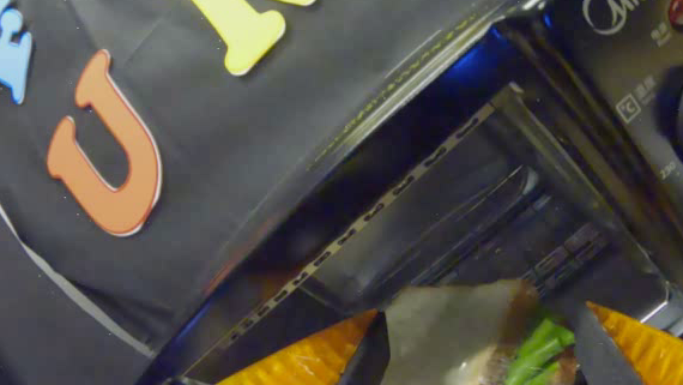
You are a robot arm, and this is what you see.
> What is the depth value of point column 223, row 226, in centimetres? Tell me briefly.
Point column 223, row 226 sits about 64.7 centimetres away.
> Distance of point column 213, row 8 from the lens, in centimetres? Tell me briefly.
Maybe 49.1 centimetres.
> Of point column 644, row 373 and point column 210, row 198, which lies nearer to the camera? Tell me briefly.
Should be point column 644, row 373.
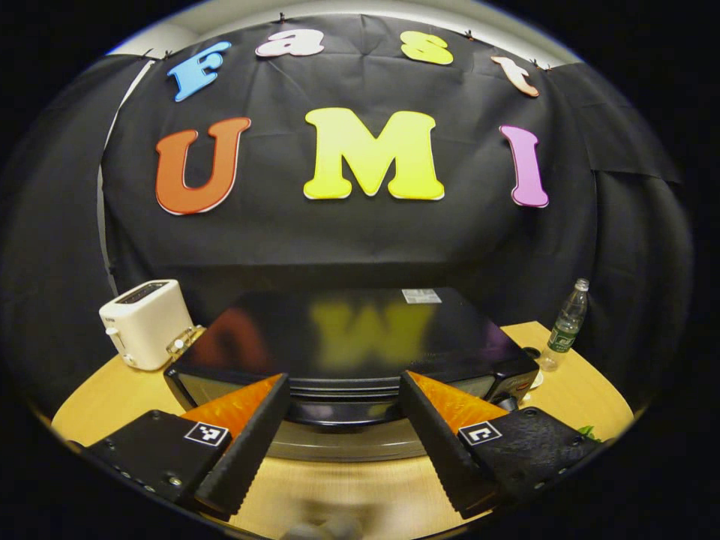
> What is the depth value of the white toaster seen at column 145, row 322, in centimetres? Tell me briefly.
The white toaster seen at column 145, row 322 sits about 28.4 centimetres away.
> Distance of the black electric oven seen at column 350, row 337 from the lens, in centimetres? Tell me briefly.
Maybe 19.7 centimetres.
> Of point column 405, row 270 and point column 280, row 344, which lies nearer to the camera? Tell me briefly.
Should be point column 280, row 344.
